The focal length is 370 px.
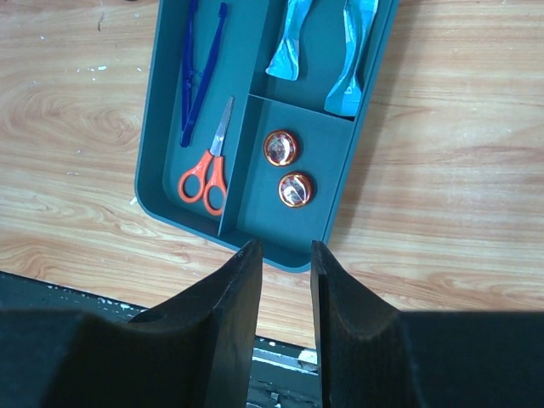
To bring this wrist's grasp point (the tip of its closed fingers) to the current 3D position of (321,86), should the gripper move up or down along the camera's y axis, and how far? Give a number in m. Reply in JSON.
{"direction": "up", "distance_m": 0.098}

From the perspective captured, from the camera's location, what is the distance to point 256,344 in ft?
1.012

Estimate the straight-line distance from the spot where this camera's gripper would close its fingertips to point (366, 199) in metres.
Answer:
0.119

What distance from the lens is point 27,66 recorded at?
0.348 m

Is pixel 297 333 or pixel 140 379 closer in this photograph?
pixel 140 379

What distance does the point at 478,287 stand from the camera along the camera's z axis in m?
0.231

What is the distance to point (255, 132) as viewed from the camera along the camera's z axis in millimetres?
267

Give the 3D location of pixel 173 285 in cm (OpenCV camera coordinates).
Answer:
(-8.6, 7.2, 33.1)

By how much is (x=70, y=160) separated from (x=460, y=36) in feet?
1.096

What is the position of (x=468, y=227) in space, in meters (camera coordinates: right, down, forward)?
(0.128, 0.015, 0.227)

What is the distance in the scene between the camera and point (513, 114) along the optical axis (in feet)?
0.675

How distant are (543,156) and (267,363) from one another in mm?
253

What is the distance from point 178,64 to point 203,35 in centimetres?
2.9

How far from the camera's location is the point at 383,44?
0.202 meters

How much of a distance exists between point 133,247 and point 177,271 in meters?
0.049

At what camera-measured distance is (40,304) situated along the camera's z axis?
1.332ft

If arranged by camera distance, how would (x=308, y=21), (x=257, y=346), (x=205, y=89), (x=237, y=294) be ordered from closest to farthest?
(x=237, y=294), (x=308, y=21), (x=205, y=89), (x=257, y=346)

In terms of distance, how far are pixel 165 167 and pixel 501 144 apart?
24.5 cm

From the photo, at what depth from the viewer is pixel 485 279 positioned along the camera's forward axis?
0.750 feet

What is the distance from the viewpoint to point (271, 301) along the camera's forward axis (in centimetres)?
29.5

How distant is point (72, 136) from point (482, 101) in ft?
1.096

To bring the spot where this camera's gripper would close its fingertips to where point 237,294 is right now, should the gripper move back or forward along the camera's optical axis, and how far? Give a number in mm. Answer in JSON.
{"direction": "back", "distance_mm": 55}

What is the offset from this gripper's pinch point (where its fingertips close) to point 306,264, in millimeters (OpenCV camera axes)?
(18, 23, 103)

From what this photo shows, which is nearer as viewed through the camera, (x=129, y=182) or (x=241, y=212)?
(x=241, y=212)

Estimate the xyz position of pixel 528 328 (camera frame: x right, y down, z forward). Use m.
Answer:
(0.023, 0.011, 0.031)

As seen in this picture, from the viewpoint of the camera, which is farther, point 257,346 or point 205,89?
point 257,346

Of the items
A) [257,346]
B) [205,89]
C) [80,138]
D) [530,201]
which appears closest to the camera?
[530,201]
